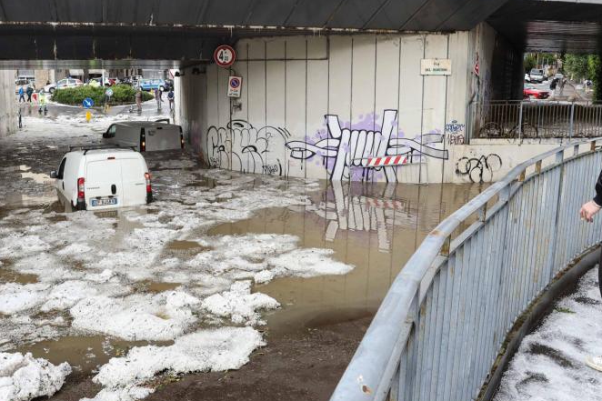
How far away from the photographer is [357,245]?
33.6ft

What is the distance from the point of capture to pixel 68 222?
1122 cm

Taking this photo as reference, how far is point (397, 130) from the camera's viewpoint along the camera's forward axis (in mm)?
15914

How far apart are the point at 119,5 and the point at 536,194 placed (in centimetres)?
1052

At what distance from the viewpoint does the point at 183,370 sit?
558 cm

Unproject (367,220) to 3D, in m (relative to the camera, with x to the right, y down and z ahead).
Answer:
(1.38, 0.40, 12.20)

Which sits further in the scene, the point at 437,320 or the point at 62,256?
the point at 62,256

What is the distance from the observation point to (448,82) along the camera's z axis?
15.6 meters

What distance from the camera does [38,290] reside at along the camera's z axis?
7567 mm

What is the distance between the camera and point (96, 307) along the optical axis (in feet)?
23.1

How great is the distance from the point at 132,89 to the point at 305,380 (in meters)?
50.8

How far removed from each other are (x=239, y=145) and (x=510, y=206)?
46.0 feet

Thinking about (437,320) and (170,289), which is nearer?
(437,320)

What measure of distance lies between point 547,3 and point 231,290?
41.2 ft

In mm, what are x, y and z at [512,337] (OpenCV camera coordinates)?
(1545, 1002, 4442)

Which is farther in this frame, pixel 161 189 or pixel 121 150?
pixel 161 189

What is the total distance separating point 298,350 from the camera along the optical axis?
20.4ft

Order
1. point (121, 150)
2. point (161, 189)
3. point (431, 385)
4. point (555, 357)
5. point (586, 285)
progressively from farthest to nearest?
point (161, 189) > point (121, 150) > point (586, 285) > point (555, 357) > point (431, 385)

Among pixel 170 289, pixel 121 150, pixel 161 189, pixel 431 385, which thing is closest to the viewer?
pixel 431 385

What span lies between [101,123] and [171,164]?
18121mm

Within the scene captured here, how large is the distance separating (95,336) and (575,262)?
5.28 m

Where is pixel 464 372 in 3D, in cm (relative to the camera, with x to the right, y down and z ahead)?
(88, 94, 329)

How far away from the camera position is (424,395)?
2.50 metres
